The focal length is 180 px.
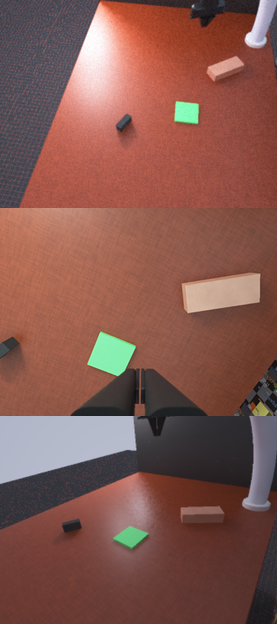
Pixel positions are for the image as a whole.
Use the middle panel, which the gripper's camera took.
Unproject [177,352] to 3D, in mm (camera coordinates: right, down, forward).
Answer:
(90, 94, 417)

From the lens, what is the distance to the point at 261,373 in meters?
0.42

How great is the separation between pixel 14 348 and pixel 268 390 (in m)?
0.73

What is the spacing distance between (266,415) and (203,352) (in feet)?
1.15

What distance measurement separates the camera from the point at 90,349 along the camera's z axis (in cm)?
42.2

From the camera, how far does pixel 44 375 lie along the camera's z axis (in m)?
0.44

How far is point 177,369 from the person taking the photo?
42.8cm

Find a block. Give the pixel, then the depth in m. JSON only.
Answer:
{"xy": [222, 292], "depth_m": 0.342}

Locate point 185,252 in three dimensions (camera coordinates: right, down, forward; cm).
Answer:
(9.4, -11.7, 36.1)

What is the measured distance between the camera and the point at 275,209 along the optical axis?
13.24 inches

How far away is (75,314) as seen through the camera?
1.319 ft

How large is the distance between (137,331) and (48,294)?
20.4 centimetres

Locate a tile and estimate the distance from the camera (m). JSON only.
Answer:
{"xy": [111, 354], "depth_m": 0.415}

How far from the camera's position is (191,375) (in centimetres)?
43.1

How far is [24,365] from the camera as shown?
0.44 metres

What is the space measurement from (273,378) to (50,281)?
2.302 feet
